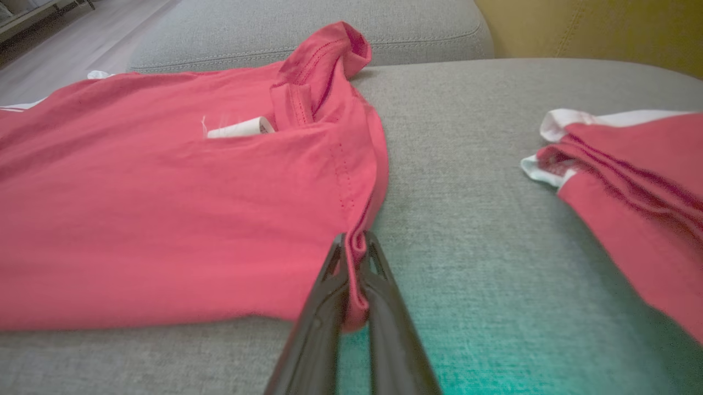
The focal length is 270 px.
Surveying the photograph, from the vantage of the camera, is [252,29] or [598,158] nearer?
[598,158]

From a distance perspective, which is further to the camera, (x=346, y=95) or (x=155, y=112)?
(x=155, y=112)

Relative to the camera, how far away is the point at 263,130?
138 millimetres

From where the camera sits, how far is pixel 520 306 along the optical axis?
0.303 ft

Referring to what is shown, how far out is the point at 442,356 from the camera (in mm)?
85

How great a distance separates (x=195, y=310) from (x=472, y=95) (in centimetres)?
19.7

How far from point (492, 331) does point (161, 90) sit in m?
0.261

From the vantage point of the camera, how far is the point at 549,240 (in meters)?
0.106

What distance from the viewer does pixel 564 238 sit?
0.349 ft

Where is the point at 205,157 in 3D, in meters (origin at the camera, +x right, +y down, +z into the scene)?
(-0.073, -0.031, 0.135)

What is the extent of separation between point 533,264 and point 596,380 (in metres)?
0.040

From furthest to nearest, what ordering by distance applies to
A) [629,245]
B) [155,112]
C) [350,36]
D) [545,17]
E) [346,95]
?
1. [545,17]
2. [350,36]
3. [155,112]
4. [346,95]
5. [629,245]

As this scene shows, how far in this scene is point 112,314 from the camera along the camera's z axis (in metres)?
0.098

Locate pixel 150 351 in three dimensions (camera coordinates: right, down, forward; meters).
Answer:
(-0.069, 0.046, 0.091)

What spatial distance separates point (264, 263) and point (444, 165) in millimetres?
96

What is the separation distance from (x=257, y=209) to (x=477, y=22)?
0.407 meters

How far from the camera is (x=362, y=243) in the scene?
0.098 meters

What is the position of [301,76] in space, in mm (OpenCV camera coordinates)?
(-34, -95, 178)

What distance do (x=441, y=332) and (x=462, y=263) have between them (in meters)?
0.028

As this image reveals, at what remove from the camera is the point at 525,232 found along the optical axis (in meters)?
0.109

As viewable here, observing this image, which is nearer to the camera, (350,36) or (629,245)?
(629,245)

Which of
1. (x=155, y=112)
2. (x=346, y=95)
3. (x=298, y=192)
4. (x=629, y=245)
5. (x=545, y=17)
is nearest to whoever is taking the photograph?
(x=629, y=245)

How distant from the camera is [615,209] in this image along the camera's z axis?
8.8 cm
